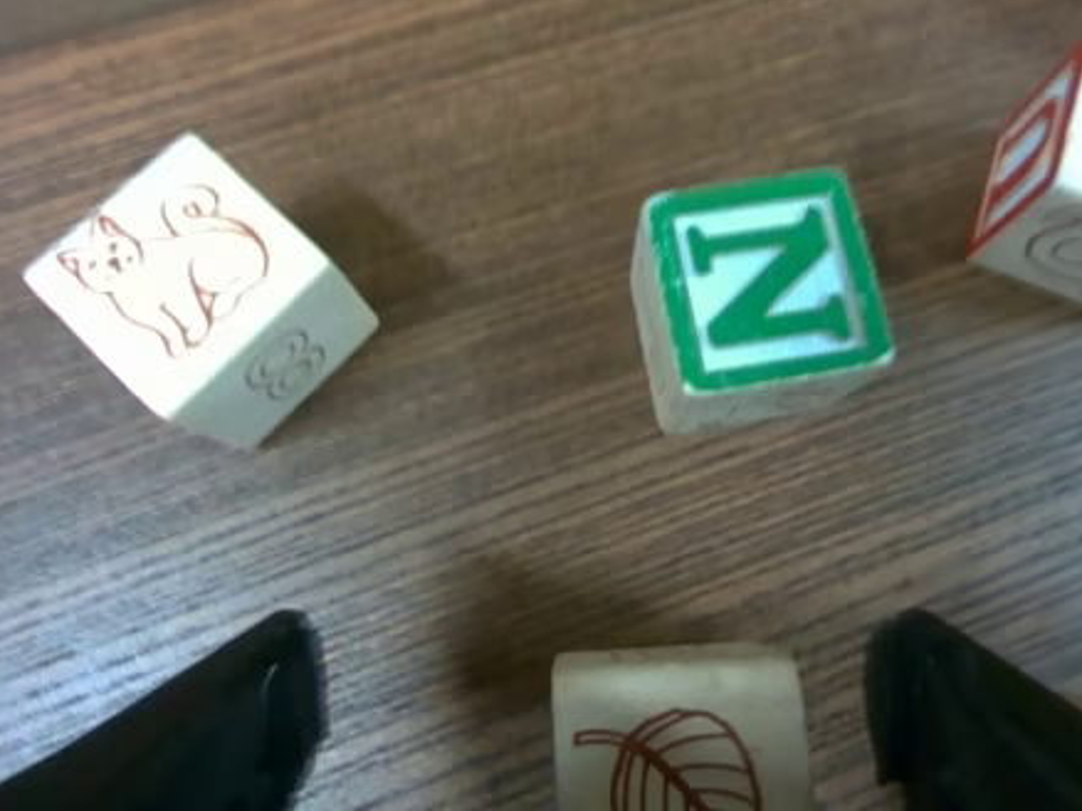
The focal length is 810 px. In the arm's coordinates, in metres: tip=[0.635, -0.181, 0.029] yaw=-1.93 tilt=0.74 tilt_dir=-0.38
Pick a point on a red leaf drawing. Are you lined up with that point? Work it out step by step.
Red leaf drawing: pixel (685, 762)
Where the gripper would land, going straight down: (602, 649)
Offset right in the picture ≈ 0.009 m
Offset up in the picture ≈ -0.014 m
Picture right, in the arm's axes = (cos(yaw), sin(yaw)) = (cos(-1.93), sin(-1.93)) = (-0.352, -0.936)
Picture up, in the arm's axes = (-sin(yaw), cos(yaw)) = (0.936, -0.352)
Move = offset right * picture right + offset up * picture up = 0.009 * (-0.352, -0.936) + (-0.014) * (0.936, -0.352) = (-0.016, -0.003) m
New position = tip + move = (0.635, -0.181) + (-0.016, -0.003) = (0.619, -0.184) m
Length of the move = sqrt((-0.016)^2 + (-0.003)^2) = 0.016 m
Lined up (within 0.02 m)? 0.016 < 0.02, so yes
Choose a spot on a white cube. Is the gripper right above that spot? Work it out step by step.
White cube: pixel (196, 290)
Where the gripper would land, going straight down: (602, 649)
Offset right in the picture ≈ -0.056 m
Offset up in the picture ≈ 0.045 m
Picture right, in the arm's axes = (cos(yaw), sin(yaw)) = (cos(-1.93), sin(-1.93)) = (-0.352, -0.936)
Picture up, in the arm's axes = (-sin(yaw), cos(yaw)) = (0.936, -0.352)
Move = offset right * picture right + offset up * picture up = -0.056 * (-0.352, -0.936) + 0.045 * (0.936, -0.352) = (0.062, 0.037) m
New position = tip + move = (0.635, -0.181) + (0.062, 0.037) = (0.697, -0.144) m
Length of the move = sqrt(0.062^2 + 0.037^2) = 0.072 m
Lined up (within 0.02 m)? 0.072 >= 0.02, so no
